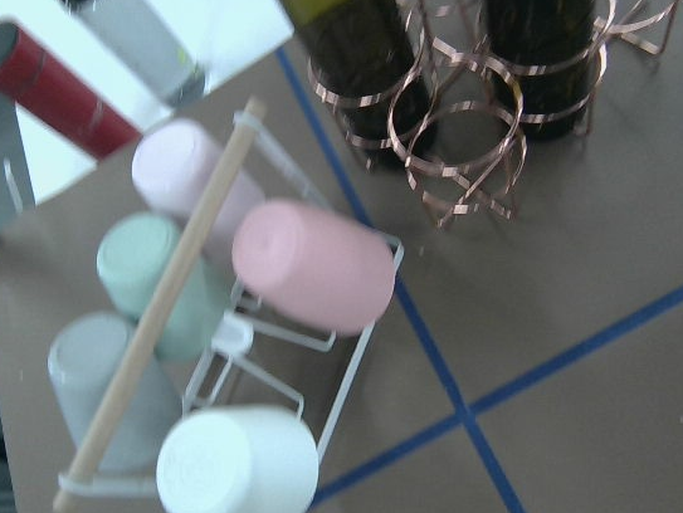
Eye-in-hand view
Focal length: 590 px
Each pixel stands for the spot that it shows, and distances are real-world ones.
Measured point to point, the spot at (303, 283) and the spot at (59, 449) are 0.334 meters apart.
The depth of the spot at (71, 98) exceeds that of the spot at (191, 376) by 0.148 meters.
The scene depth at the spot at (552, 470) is 0.400 meters.
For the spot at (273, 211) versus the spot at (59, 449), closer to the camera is the spot at (273, 211).
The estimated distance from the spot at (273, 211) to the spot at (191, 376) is 0.209 meters.
